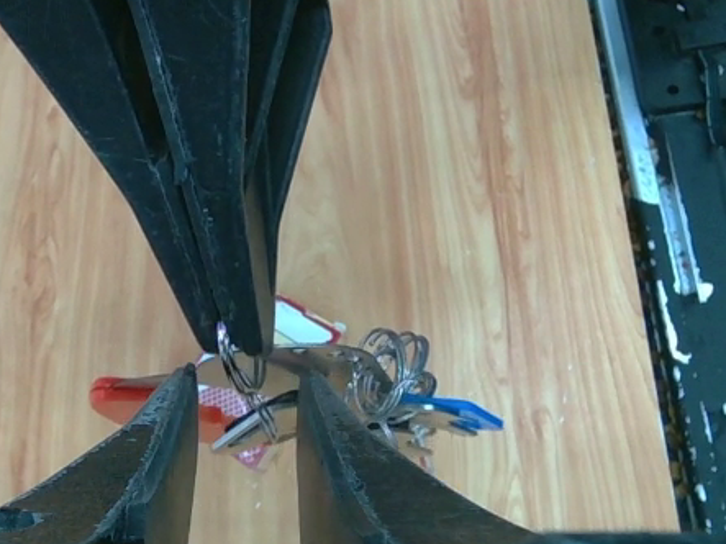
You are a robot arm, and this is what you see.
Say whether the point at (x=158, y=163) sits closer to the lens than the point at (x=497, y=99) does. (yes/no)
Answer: Yes
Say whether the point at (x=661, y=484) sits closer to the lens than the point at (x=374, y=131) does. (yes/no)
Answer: Yes
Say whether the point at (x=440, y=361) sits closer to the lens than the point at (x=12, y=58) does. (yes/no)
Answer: Yes
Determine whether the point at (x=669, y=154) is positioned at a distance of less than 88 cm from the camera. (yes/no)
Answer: Yes
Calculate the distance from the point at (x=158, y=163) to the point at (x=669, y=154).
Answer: Roughly 37.1 cm
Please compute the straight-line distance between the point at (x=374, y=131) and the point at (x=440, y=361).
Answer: Roughly 15.2 cm
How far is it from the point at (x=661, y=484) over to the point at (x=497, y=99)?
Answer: Roughly 23.5 cm
